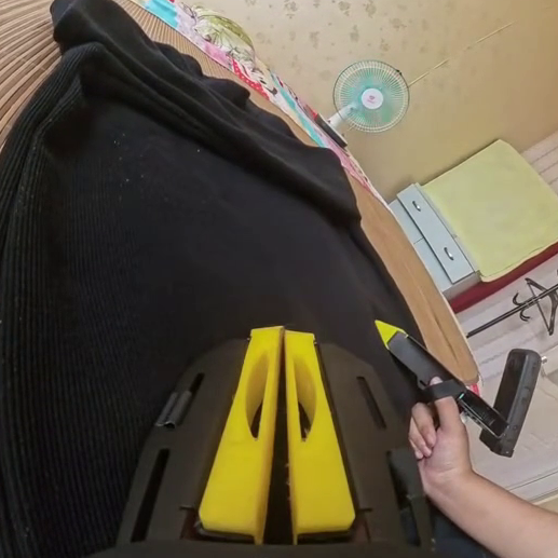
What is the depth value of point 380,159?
around 2.52 meters
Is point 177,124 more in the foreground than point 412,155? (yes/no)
yes
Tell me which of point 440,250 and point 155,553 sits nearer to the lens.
point 155,553
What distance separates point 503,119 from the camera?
around 2.25 meters
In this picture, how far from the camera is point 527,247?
around 2.08 meters
